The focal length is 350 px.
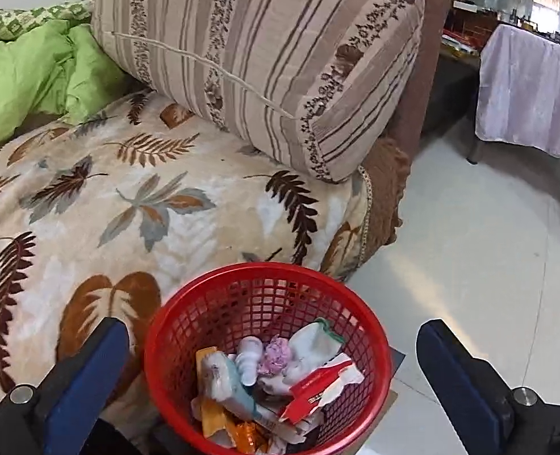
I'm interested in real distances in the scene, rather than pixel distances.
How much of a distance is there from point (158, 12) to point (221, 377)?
0.645 meters

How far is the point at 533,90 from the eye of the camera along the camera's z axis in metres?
1.243

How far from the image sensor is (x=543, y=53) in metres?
1.116

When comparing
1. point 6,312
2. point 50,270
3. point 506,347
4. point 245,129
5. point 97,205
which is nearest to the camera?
point 6,312

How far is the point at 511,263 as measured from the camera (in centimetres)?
102.0

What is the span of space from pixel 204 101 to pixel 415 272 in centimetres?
74.5

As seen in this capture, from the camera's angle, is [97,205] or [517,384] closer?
[97,205]

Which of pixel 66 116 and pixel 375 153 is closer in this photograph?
pixel 375 153

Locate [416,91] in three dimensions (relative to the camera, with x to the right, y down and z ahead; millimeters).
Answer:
(305, -301, 693)

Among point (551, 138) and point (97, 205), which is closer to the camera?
point (97, 205)

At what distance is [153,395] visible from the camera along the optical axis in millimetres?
231

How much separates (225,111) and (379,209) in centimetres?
32.3

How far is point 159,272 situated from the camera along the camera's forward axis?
35.1 cm

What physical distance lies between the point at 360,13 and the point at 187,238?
13.32 inches

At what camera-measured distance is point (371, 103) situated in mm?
407

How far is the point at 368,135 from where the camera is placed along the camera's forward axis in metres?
0.447

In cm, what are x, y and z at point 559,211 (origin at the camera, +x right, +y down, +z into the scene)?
(138.5, -6.8, 132.1)

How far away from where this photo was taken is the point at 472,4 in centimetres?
217.0

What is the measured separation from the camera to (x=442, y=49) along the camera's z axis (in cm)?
193.1

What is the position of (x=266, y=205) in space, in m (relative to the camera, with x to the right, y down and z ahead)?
(-0.018, -0.028, 0.458)

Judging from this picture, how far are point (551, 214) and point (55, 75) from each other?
6.476 feet

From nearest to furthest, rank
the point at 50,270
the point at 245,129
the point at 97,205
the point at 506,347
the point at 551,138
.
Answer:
the point at 50,270 < the point at 97,205 < the point at 245,129 < the point at 506,347 < the point at 551,138

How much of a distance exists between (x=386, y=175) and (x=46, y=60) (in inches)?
31.84
